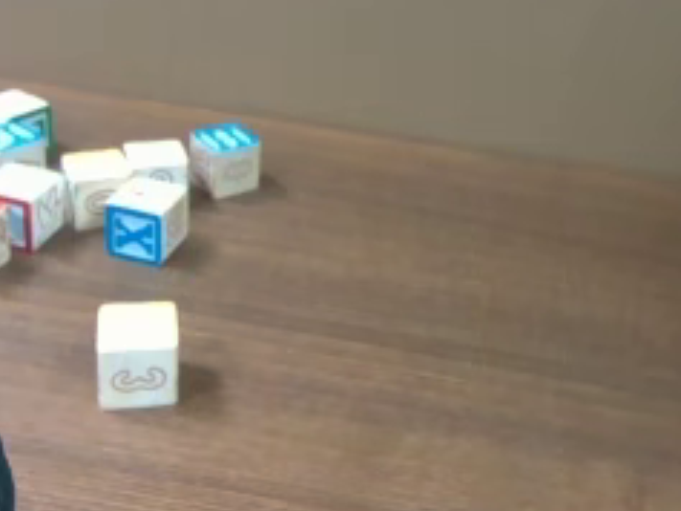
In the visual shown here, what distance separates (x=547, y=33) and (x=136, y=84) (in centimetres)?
28.4

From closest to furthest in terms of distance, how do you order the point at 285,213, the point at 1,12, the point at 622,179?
1. the point at 285,213
2. the point at 622,179
3. the point at 1,12

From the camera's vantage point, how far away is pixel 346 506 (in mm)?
353

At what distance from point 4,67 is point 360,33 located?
0.253 meters

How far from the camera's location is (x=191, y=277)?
0.474 metres

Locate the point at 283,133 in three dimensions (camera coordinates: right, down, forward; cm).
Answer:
(-3.7, -8.2, 62.8)

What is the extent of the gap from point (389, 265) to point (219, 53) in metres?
0.227

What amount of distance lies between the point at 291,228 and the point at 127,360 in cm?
16.4

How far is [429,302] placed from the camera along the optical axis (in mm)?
468

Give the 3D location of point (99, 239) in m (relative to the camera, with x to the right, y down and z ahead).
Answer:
(-0.121, -0.009, 0.496)

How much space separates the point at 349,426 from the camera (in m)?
0.389

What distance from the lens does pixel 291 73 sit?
63.4 centimetres

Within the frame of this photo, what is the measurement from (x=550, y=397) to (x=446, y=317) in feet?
0.230

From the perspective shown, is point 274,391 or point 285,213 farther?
point 285,213

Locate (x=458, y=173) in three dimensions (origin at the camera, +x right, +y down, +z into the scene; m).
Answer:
(0.077, -0.053, 0.597)

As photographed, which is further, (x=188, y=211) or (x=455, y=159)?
(x=455, y=159)

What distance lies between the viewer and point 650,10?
0.566m

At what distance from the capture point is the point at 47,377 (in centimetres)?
40.3

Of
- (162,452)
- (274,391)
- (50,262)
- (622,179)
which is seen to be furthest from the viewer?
(622,179)

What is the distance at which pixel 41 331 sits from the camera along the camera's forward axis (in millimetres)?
429

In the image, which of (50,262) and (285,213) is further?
(285,213)

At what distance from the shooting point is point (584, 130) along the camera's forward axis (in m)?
0.616

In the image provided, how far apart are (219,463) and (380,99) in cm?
32.9
